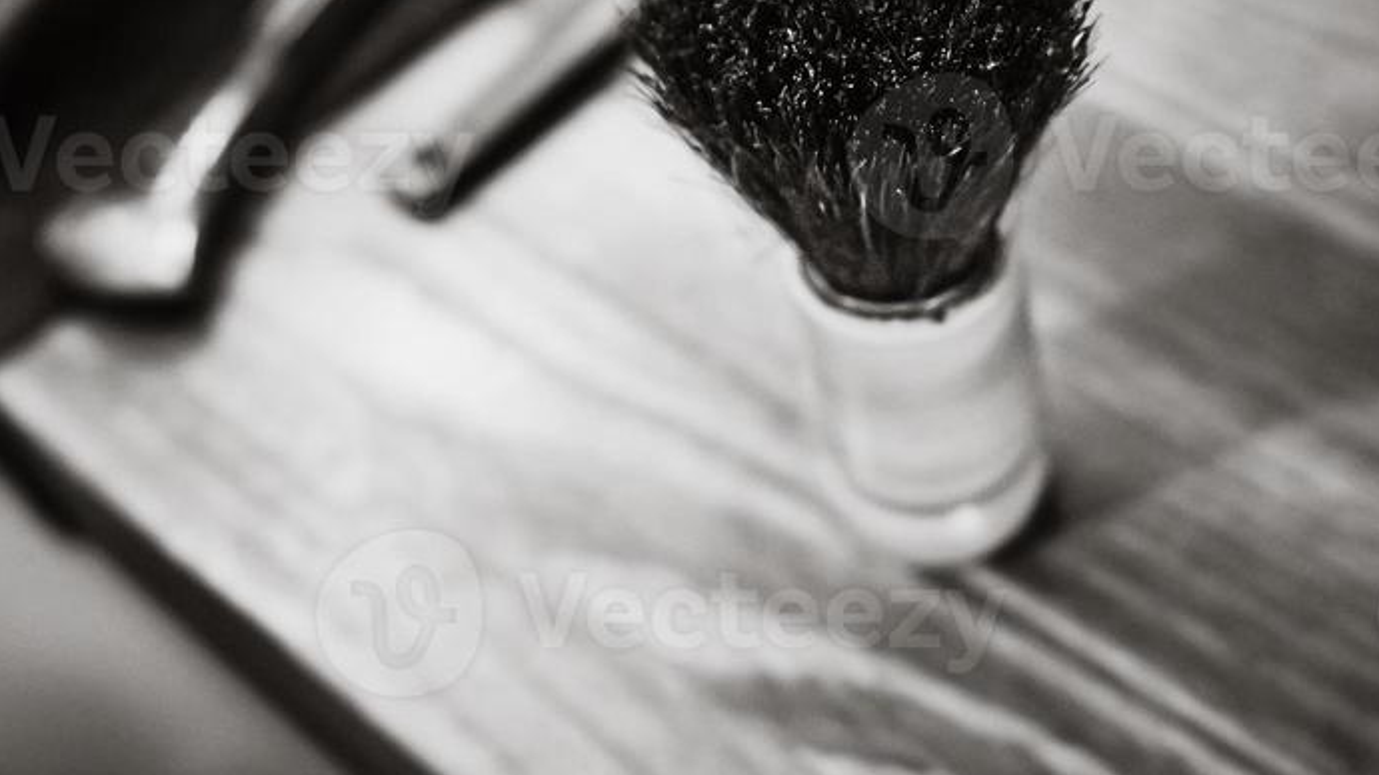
Q1. How wide should I open the fingers to get around the brush base at (930,418), in inches? Just the number.
A1. 1.1

Q2. What's the range from the camera to the shaving brush at (892,144), in inches? Just the number.
A2. 11.8

